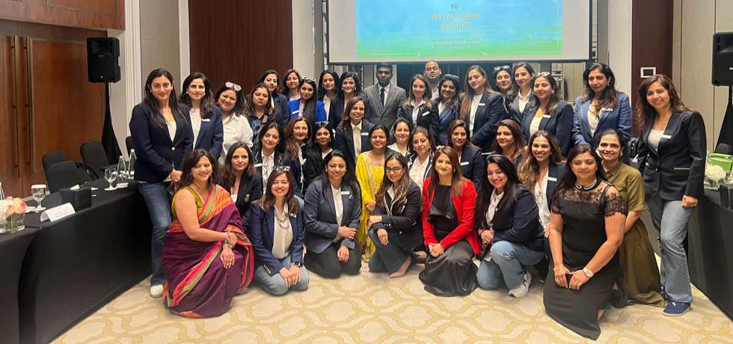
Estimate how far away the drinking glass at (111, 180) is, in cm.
374.4
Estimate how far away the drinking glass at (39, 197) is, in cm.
307.8
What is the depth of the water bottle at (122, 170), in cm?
392.6
